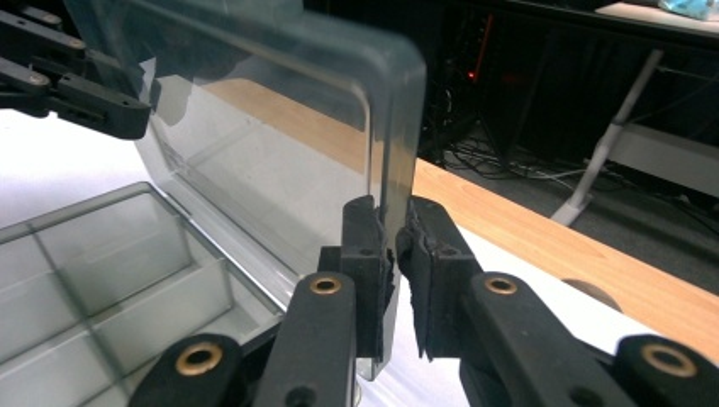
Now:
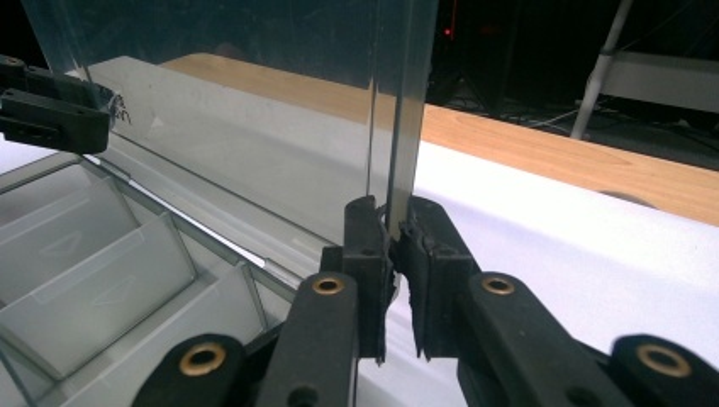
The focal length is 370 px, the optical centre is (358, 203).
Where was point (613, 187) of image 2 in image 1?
[584, 277]
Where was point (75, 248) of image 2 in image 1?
[140, 268]
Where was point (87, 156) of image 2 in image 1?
[156, 188]
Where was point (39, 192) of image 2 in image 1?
[115, 214]
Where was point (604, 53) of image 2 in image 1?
[615, 122]
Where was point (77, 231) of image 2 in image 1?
[145, 255]
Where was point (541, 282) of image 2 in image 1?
hidden
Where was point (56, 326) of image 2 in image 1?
[133, 336]
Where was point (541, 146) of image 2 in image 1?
[531, 227]
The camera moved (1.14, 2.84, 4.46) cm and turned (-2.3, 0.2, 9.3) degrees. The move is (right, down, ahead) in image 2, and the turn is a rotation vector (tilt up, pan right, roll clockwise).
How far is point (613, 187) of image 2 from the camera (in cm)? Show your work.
In image 1: (584, 277)
Lens distortion: small
With the camera's turn undone = (584, 277) rotated by (2.3, -0.2, -9.3) degrees = (589, 225)
Disparity in y = 225 - 187 = 38 px
Pixels from centre = 225 - 203 = 22 px
Depth = (focal length * move down - pixels from centre * move ahead) / disparity = (370 * 2.84 - 22 * 4.46) / 38 = (1050.8 - 98.12) / 38 = 952.68 / 38 = 25.1 cm
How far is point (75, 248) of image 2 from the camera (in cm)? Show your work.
In image 1: (140, 268)
Lens distortion: small
With the camera's turn undone = (140, 268) rotated by (2.3, -0.2, -9.3) degrees = (152, 287)
Disparity in x = 152 - 75 = 77 px
Pixels from centre = 152 - 358 = -206 px
Depth = (focal length * move right - pixels from centre * move ahead) / disparity = (370 * 1.14 - (-206) * 4.46) / 77 = (421.8 - (-918.76)) / 77 = 1340.56 / 77 = 17.4 cm
